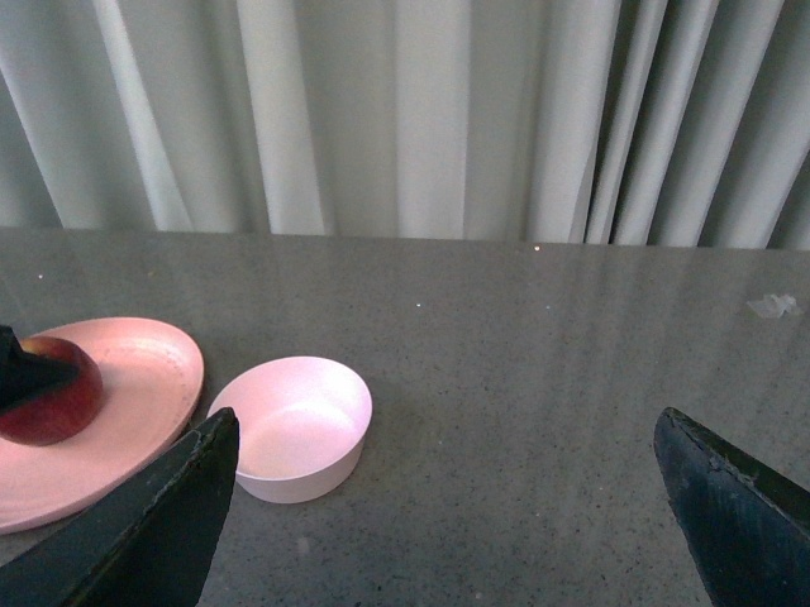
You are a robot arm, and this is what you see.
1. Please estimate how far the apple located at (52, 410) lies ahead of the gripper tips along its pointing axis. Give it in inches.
approximately 8.4 inches
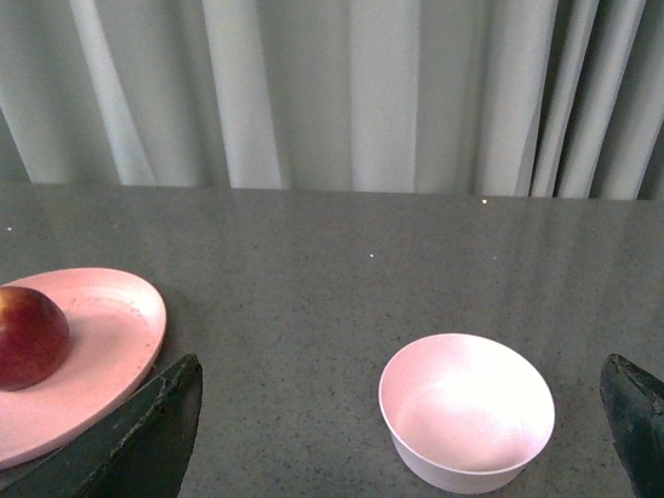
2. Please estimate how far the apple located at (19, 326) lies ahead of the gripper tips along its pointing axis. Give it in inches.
approximately 8.7 inches
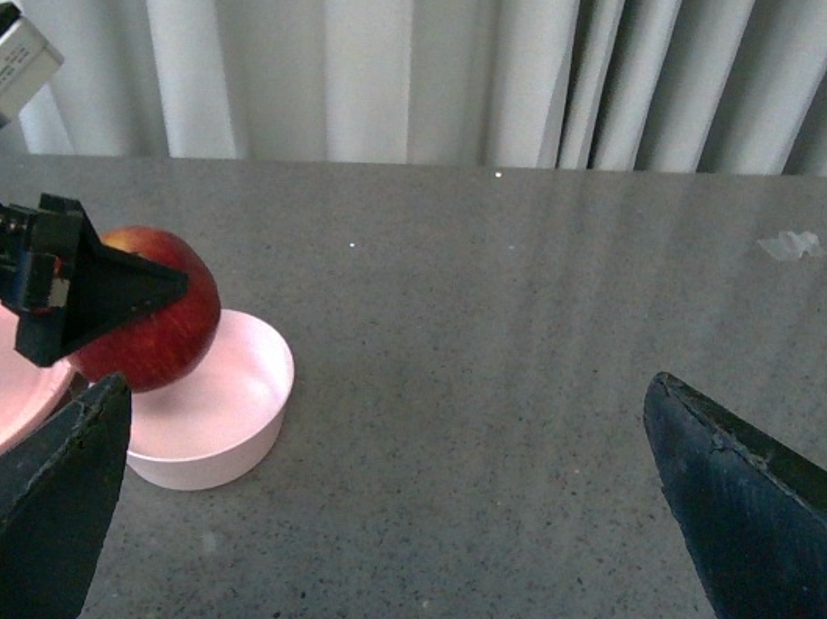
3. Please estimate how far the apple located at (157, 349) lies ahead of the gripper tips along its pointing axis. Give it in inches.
approximately 6.9 inches
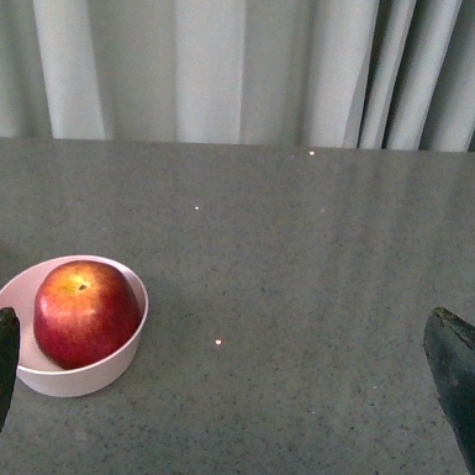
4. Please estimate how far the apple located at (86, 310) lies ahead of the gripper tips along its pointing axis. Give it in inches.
approximately 7.3 inches
